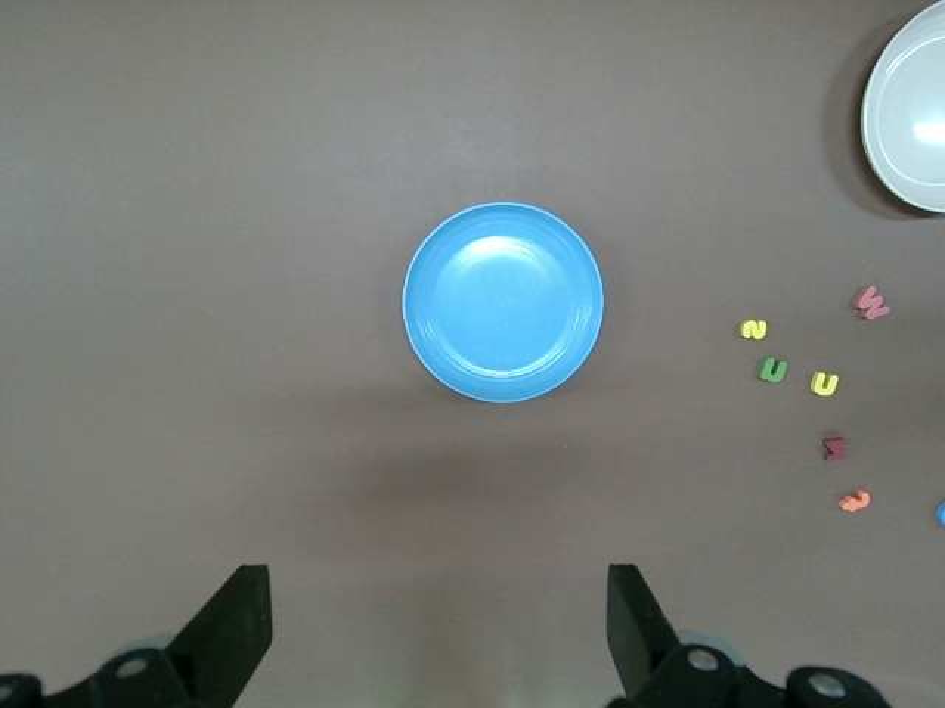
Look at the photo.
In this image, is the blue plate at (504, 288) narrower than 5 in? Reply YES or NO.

NO.

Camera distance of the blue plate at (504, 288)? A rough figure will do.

23 in.

